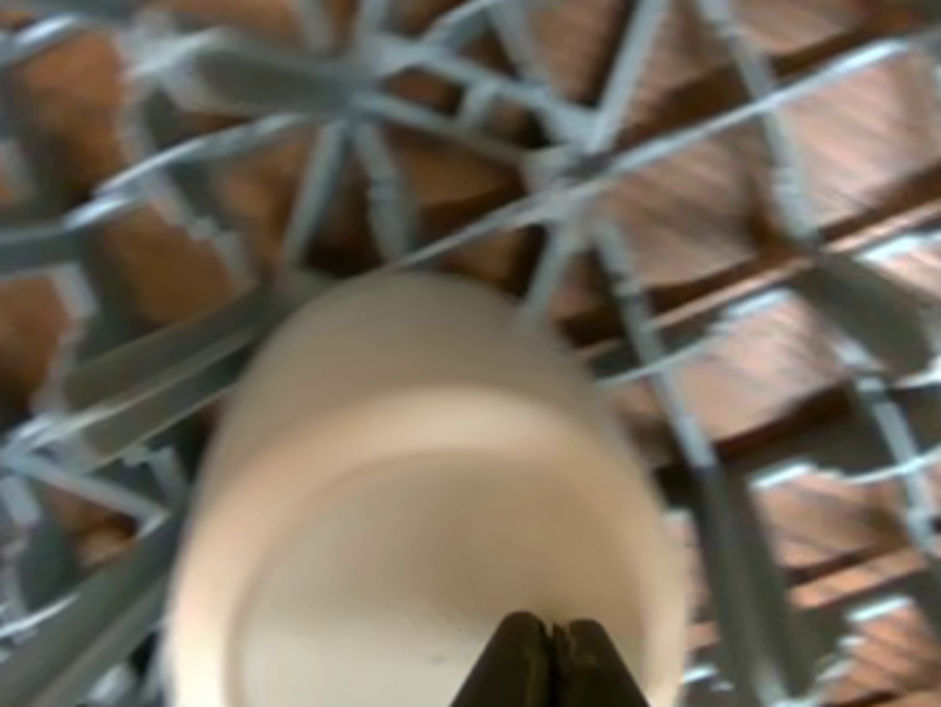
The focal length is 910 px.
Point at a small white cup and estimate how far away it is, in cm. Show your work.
Position in the image: (428, 501)
Opposite edges: (171, 623), (633, 455)
Size in the image = √((633 - 171)² + (623 - 455)²) = 492 px
Real size ≈ 6.5 cm
Distance from the camera = focal length × real size / size in the image = 910 × 6.5 / 492 = 12.0 cm
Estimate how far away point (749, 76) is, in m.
0.183
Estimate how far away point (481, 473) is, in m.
0.116
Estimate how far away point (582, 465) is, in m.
0.117
